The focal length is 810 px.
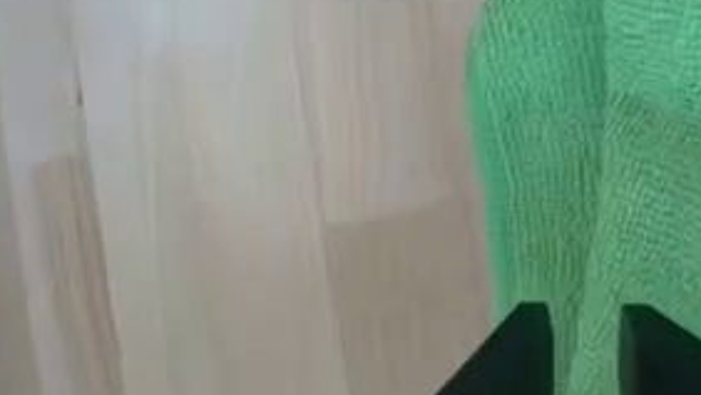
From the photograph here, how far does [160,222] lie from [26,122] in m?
0.078

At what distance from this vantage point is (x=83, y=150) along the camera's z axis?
28.9cm

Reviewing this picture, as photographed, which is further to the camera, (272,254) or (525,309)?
(272,254)

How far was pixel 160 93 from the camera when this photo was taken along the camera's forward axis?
263 millimetres

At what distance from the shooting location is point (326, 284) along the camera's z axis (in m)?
0.220

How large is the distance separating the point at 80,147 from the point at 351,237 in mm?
119

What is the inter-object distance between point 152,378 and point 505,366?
207 millimetres

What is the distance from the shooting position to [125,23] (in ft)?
0.893

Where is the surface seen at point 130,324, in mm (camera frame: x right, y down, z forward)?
(-68, 41, 275)

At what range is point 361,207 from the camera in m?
0.212

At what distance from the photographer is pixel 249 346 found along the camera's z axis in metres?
0.240

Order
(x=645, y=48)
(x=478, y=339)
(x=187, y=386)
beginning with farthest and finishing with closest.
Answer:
(x=187, y=386) → (x=478, y=339) → (x=645, y=48)

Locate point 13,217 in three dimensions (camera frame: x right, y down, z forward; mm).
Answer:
(-117, 7, 317)

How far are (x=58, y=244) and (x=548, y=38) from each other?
0.664ft

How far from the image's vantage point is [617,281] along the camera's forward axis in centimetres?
14.5

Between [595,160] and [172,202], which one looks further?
[172,202]

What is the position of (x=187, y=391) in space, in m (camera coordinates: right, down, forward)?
(-0.048, 0.059, 0.258)

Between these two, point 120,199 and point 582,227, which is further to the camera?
point 120,199

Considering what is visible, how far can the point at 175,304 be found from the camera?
261 millimetres

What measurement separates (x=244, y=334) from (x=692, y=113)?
0.149 meters

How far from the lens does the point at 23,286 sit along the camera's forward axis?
314 mm

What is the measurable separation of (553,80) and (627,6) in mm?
24

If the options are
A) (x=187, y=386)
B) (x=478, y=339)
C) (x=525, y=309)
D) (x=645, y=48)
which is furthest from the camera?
(x=187, y=386)
